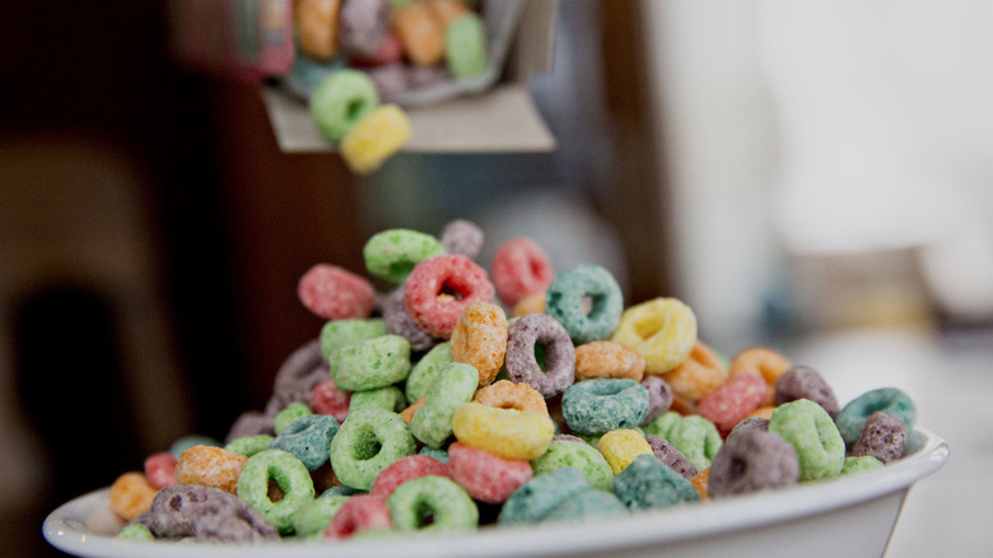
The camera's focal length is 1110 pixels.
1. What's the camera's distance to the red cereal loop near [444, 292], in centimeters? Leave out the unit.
22.4
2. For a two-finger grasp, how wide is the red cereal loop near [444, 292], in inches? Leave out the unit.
0.6
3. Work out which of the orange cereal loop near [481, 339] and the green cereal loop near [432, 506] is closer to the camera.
green cereal loop
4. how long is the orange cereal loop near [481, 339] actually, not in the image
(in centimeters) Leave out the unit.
1.5
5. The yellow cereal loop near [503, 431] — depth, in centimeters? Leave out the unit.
17.2
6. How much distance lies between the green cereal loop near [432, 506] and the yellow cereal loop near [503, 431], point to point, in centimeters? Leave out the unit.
1.6
